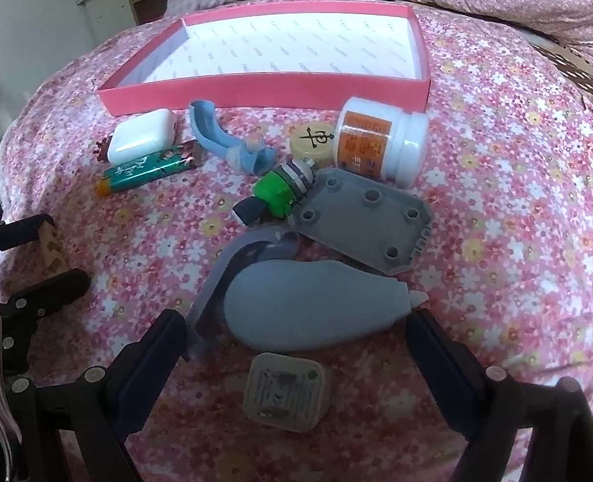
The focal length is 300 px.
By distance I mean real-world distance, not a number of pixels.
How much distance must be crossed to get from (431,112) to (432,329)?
15.8 centimetres

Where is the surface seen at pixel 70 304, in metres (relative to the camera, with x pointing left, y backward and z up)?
(0.139, -0.143, -0.041)

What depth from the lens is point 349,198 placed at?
0.493ft

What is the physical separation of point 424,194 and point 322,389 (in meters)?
0.115

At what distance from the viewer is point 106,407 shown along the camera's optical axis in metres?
0.058

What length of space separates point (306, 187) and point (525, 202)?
13.1cm

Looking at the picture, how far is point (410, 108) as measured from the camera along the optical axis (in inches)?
6.65

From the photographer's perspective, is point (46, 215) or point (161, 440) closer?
point (161, 440)

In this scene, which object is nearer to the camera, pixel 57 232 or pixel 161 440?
pixel 161 440

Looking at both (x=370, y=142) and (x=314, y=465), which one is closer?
(x=314, y=465)

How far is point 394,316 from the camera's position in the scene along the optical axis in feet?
0.366

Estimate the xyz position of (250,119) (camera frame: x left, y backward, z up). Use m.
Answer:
(0.032, -0.196, 0.085)

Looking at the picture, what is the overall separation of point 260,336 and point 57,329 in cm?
13.6

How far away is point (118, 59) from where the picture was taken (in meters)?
0.312

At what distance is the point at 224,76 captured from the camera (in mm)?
180

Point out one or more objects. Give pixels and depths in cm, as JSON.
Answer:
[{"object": "square plug", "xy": [285, 392], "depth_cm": 8.9}, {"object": "flowery pink bed", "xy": [515, 219], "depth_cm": 13.3}, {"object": "grey bulb", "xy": [307, 312], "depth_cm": 11.7}]

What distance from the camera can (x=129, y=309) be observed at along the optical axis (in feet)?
0.454

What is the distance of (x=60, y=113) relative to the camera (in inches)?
10.05
